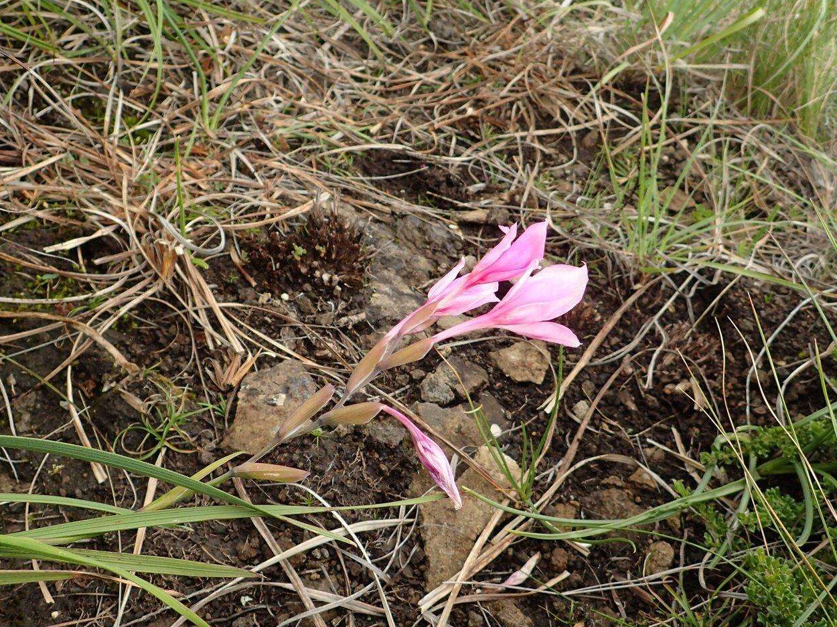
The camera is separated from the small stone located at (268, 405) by 36 cm.
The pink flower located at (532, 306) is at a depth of 25 cm.
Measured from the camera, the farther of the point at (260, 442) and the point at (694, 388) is the point at (694, 388).
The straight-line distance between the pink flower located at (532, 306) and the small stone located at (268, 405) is 15 cm.
